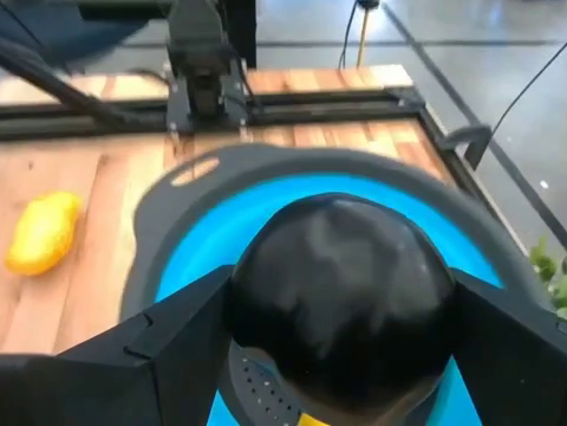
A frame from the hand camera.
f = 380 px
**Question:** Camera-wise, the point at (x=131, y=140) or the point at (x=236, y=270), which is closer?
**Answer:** The nearer one is the point at (x=236, y=270).

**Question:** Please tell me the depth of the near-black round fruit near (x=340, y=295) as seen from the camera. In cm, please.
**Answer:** 7.9 centimeters or so.

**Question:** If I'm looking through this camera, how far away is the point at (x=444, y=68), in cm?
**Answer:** It's 256.2 centimeters away.

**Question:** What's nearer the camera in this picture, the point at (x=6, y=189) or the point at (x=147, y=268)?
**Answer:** It's the point at (x=147, y=268).

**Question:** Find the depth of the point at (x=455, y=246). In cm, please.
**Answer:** 22.6 centimeters or so.

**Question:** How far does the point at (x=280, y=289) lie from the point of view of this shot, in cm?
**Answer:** It's roughly 8.4 centimeters from the lens.

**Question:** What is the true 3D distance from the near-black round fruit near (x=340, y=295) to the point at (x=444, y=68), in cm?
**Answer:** Somewhere around 289.9 centimeters.

